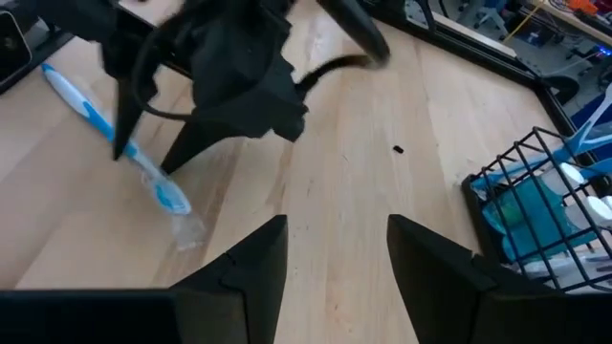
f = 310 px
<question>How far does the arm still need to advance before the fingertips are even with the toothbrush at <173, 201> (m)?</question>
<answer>About 0.115 m along the axis.</answer>
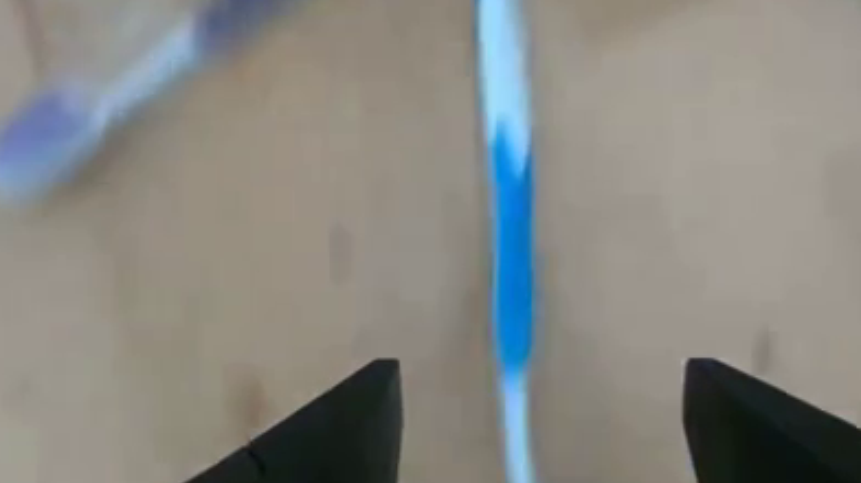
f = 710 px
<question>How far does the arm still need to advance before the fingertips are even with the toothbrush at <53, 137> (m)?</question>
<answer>About 0.100 m along the axis.</answer>
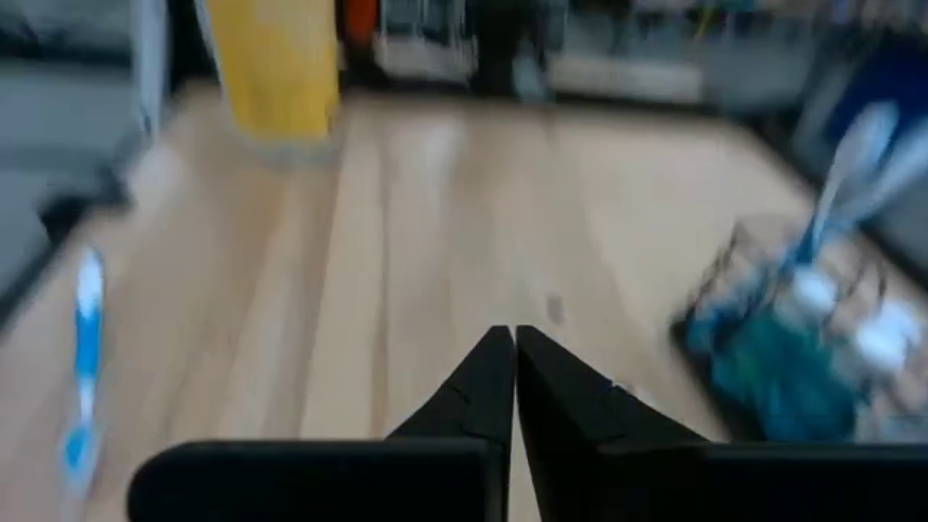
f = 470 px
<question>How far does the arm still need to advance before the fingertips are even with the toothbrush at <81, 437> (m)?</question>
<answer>About 0.094 m along the axis.</answer>
